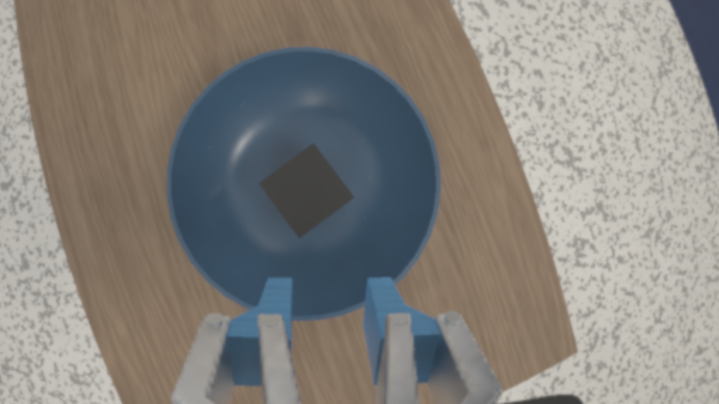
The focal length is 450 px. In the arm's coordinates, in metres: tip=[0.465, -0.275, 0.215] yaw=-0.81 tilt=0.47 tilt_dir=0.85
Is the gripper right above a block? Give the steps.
Block: at (306, 190)
Where the gripper would land: (323, 259)
Offset right in the image ≈ -0.010 m
Offset up in the image ≈ 0.043 m
Image right, in the arm's axes = (cos(yaw), sin(yaw)) = (cos(-0.81), sin(-0.81)) = (0.689, -0.724)
Image up, in the arm's axes = (-sin(yaw), cos(yaw)) = (0.724, 0.689)
Move = offset right × image right + offset up × image up = -0.010 × (0.689, -0.724) + 0.043 × (0.724, 0.689) = (0.024, 0.037) m
New position = tip + move = (0.465, -0.275) + (0.024, 0.037) = (0.489, -0.238) m
Distance to move = √(0.024² + 0.037²) = 0.044 m
Lined up (within 0.02 m)? 0.044 ≥ 0.02, so no
